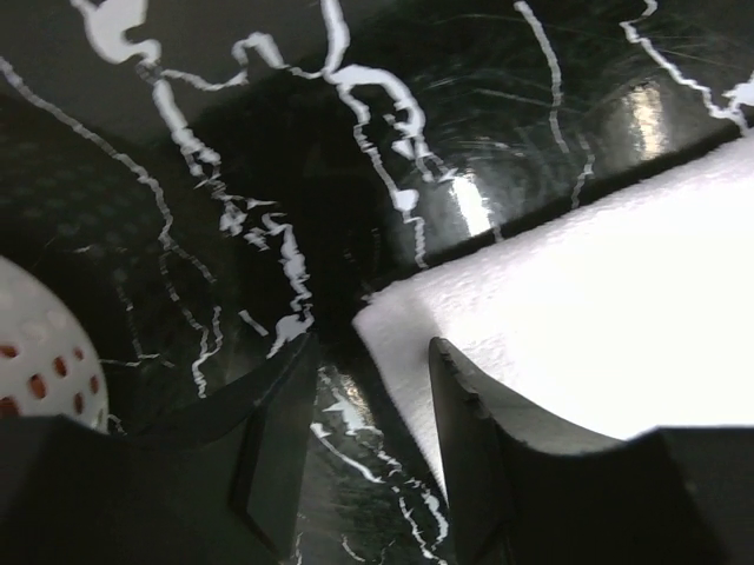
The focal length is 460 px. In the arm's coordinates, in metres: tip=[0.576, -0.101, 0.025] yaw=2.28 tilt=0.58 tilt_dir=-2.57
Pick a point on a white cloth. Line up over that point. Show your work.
White cloth: pixel (610, 312)
Spot straight below the gripper: (371, 340)
Offset right in the image ≈ 0.080 m
Offset up in the image ≈ 0.010 m
Image right, in the arm's axes = (cos(yaw), sin(yaw)) = (cos(2.28), sin(2.28)) = (-0.651, 0.759)
Image up, in the arm's axes = (-sin(yaw), cos(yaw)) = (-0.759, -0.651)
Move = offset right × image right + offset up × image up = 0.080 × (-0.651, 0.759) + 0.010 × (-0.759, -0.651) = (-0.060, 0.054) m
Goal = tip + move = (0.576, -0.101) + (-0.060, 0.054) = (0.516, -0.047) m
Distance to move = √((-0.060)² + 0.054²) = 0.081 m
Already lined up (within 0.02 m)? 0.081 ≥ 0.02, so no
